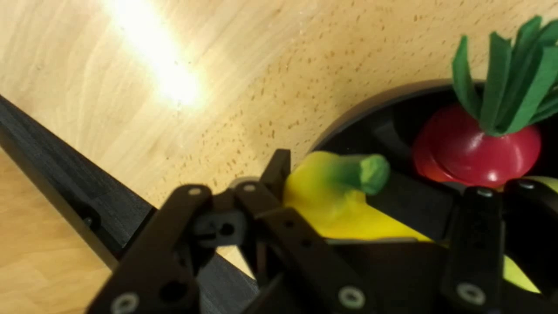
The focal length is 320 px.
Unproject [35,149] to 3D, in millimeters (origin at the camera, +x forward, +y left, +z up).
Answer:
(1319, 1010, 38)

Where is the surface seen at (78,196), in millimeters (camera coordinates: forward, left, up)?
(1423, 896, -166)

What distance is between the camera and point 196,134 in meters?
0.225

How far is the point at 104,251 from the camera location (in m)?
0.541

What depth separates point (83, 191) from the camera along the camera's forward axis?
4.611 feet

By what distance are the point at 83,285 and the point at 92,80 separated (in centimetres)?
50.2

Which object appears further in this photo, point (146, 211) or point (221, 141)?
point (146, 211)

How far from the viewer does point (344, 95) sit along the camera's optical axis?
200mm

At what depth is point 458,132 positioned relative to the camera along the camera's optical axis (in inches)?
6.38

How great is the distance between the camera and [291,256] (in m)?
0.080

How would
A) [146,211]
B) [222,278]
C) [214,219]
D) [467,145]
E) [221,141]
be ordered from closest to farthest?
[214,219] < [467,145] < [221,141] < [146,211] < [222,278]

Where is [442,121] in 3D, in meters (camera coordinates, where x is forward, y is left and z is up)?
(0.171, -0.087, 0.020)

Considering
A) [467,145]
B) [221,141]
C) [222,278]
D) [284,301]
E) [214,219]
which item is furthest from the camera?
[222,278]

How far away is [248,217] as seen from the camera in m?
0.109

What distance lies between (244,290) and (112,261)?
1177 mm

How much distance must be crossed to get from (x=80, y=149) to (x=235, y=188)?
17.7 cm

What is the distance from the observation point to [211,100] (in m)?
0.211

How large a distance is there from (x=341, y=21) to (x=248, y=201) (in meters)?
0.123

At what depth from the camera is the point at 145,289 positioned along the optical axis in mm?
75

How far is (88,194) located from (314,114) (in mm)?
1495

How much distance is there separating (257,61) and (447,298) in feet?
0.536

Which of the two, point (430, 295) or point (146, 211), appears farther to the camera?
point (146, 211)

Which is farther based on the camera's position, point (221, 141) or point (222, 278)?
point (222, 278)
